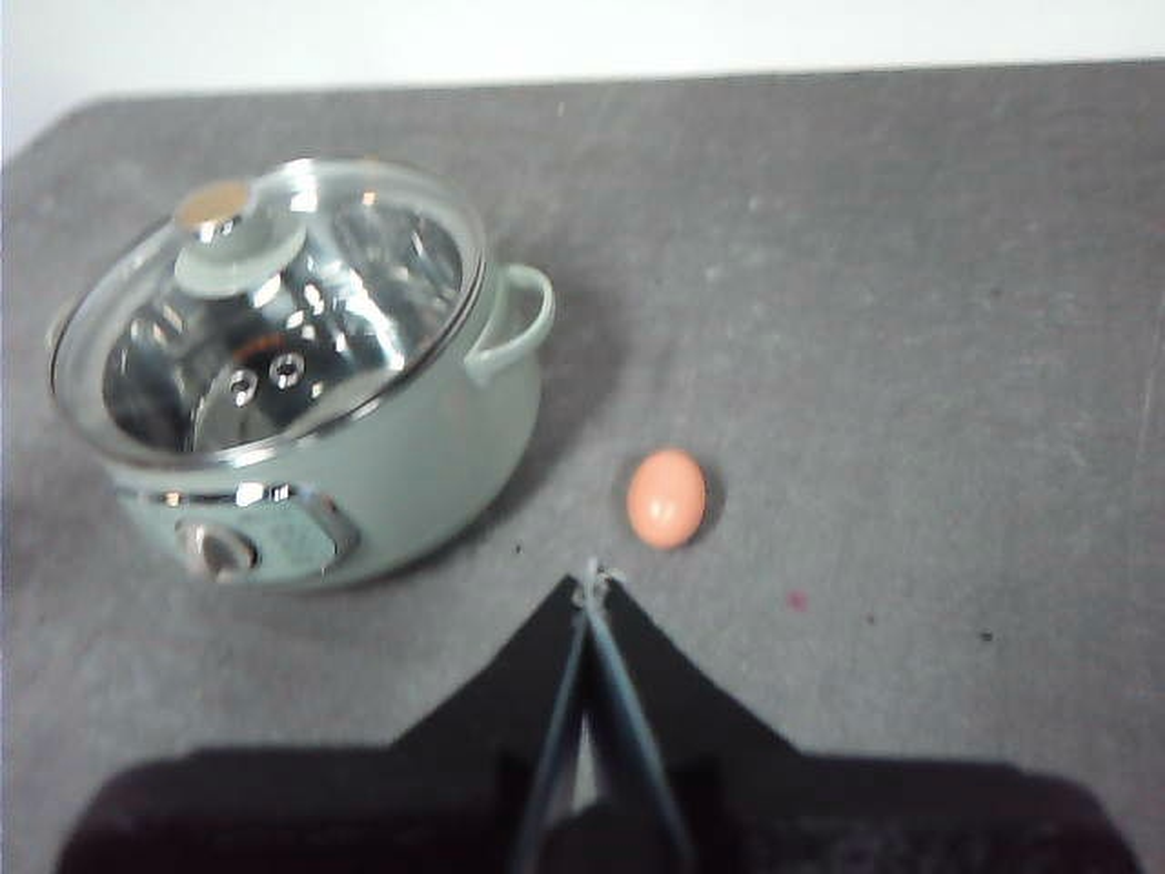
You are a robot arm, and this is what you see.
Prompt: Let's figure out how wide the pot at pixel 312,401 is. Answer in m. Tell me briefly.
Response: 0.233 metres wide.

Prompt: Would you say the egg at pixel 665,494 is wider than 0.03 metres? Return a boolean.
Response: True

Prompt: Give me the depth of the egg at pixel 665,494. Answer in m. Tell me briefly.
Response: I'd estimate 0.436 metres.

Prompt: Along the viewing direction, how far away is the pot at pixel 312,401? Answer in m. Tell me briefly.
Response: Looks like 0.527 metres.

